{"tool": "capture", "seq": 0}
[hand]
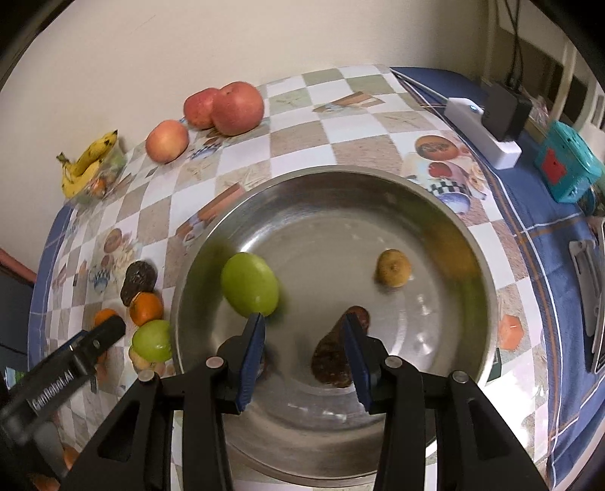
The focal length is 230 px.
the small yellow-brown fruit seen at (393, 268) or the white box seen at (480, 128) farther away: white box
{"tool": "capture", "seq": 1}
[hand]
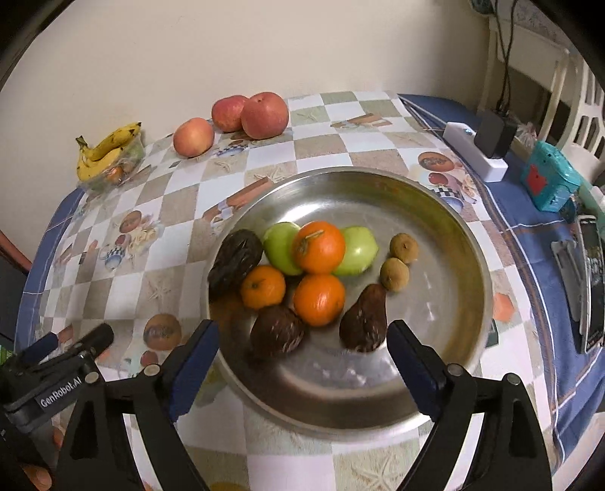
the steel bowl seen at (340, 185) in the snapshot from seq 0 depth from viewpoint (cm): 18
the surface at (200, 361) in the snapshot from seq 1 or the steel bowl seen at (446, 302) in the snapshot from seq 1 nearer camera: surface at (200, 361) in the snapshot from seq 1
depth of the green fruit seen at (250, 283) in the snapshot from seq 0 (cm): 15
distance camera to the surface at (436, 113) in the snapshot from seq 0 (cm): 23
